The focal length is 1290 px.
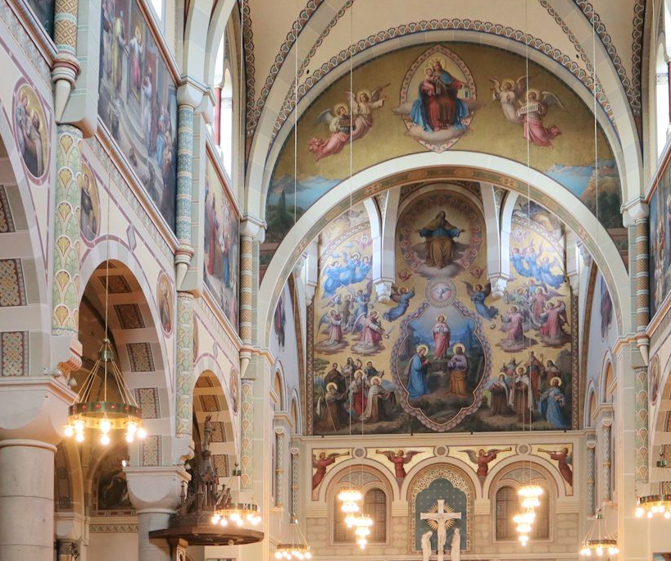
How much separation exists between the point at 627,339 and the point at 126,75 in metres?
13.3

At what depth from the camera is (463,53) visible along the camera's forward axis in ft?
98.4

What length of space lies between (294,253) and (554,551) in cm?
1497

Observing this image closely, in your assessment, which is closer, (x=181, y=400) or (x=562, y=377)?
(x=181, y=400)

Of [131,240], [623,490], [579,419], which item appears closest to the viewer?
[131,240]

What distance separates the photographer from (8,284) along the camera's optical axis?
44.5 feet

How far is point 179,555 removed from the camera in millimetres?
22324

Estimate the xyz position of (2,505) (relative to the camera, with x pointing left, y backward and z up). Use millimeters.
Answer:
(3479, -13595, -2357)

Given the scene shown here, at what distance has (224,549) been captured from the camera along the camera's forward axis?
26349mm

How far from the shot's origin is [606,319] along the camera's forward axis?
33.8 meters

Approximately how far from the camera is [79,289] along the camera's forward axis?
14770 mm

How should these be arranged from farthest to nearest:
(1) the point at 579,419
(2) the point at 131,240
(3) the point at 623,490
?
(1) the point at 579,419, (3) the point at 623,490, (2) the point at 131,240

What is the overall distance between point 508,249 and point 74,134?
2753 cm

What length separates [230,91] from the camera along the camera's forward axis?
88.4 feet

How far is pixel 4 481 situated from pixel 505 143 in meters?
18.5

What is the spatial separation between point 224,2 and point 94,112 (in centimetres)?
821

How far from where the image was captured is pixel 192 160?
21.5m

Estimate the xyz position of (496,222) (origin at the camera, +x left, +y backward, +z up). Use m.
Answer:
(-5.04, -40.43, 1.81)

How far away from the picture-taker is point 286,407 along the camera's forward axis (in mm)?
37133

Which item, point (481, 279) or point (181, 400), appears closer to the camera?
point (181, 400)

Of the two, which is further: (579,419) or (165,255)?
(579,419)

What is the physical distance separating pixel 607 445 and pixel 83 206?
20.3 m

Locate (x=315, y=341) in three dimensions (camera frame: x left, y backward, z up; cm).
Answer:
(66, -4170, -197)
